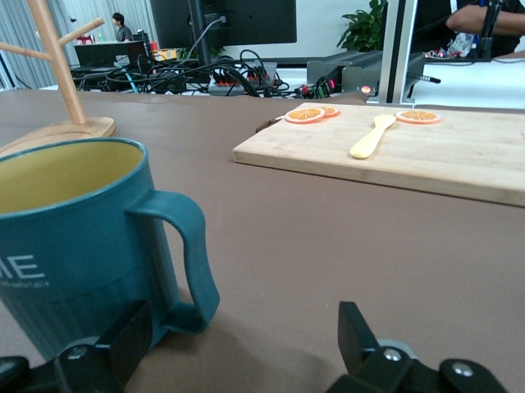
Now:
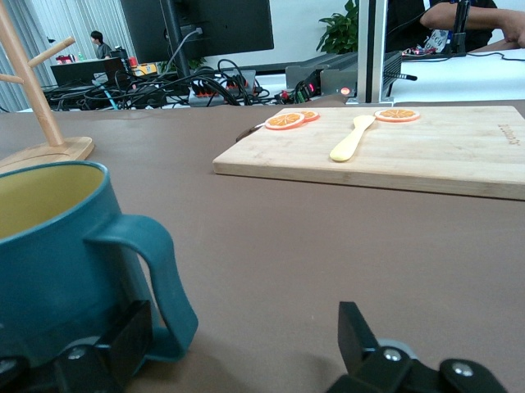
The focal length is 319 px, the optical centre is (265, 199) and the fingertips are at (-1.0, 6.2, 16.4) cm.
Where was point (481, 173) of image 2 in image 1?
[500, 179]
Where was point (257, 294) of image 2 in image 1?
[273, 279]
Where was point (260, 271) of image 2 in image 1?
[276, 258]
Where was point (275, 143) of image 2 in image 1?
[294, 136]
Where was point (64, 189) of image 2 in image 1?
[100, 164]
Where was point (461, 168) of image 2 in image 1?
[480, 173]
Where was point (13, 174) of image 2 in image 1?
[52, 147]
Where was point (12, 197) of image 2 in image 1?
[52, 168]
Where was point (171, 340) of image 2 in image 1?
[194, 314]
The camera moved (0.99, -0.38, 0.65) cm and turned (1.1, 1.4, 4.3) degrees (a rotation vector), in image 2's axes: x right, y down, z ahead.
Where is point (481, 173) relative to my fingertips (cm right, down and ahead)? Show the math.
Same point in image 1: (500, 179)
Lens distortion: small
Without the rotation = (500, 179) rotated by (-1.1, -1.4, -4.3) degrees = (486, 168)
Parallax in x = 486 - 481 = 5 px, too small to triangulate
Depth ≈ 27.1 cm
Right of the camera ≈ 18.6 cm
Down from the camera ≈ -2.3 cm
From the fingertips = (right, down, depth) - fingertips = (18.6, -2.3, 27.1) - (-1.0, 6.2, 16.4) = (19.6, -8.5, 10.7) cm
Between the fingers? no
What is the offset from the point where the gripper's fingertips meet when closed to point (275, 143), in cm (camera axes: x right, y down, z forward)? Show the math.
Same point in image 1: (294, 136)
Lens distortion: small
Without the rotation = (294, 136) rotated by (-1.1, -1.4, -4.3) degrees = (282, 141)
Parallax in x = 282 - 275 = 7 px, too small to triangulate
Depth ≈ 39.4 cm
Right of the camera = (x - centre x) · depth / focal length = (275 - 265) · 39.4 / 319 = 1.2 cm
Down from the camera = (y - centre y) · depth / focal length = (143 - 199) · 39.4 / 319 = -6.9 cm
From the fingertips = (right, down, depth) - fingertips = (1.2, -6.9, 39.4) - (-1.0, 6.2, 16.4) = (2.2, -13.1, 23.0) cm
Between the fingers? no
